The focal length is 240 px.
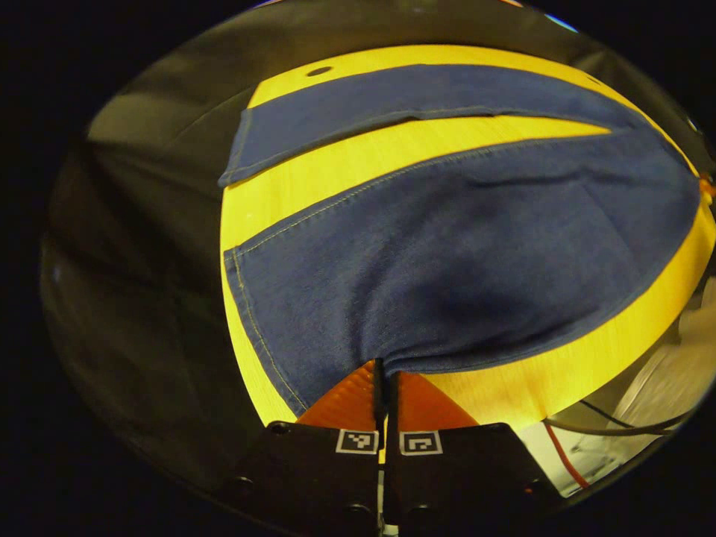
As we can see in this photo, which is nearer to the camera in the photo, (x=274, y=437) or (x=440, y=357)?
(x=274, y=437)

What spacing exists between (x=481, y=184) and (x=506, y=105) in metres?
0.147

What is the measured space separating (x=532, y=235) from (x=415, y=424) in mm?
144

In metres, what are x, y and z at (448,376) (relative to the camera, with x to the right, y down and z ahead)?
(0.052, 0.073, 0.121)

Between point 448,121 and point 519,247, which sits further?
point 448,121

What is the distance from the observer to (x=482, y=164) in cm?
14.7

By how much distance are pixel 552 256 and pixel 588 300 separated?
4.4cm

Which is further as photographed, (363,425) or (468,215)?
(468,215)

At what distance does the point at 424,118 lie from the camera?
18.0 cm

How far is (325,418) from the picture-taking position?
78mm

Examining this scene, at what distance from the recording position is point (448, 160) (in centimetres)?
15.4

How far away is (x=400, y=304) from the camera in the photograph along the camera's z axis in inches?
5.43

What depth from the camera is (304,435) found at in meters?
0.063

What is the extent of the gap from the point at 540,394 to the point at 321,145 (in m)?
0.290

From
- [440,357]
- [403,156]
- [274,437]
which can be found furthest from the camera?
[403,156]

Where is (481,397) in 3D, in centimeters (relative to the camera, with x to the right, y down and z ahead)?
(7.3, 9.1, 11.2)

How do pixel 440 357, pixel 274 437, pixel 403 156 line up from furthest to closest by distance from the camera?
pixel 403 156
pixel 440 357
pixel 274 437

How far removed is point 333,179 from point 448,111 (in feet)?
0.464

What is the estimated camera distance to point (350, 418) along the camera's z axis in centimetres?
7.8

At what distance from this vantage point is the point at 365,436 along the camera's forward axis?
2.44 inches

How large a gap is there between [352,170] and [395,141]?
1.99 inches

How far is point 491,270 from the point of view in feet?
0.421

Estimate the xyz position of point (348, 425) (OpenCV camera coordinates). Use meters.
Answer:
(-0.006, 0.068, 0.073)
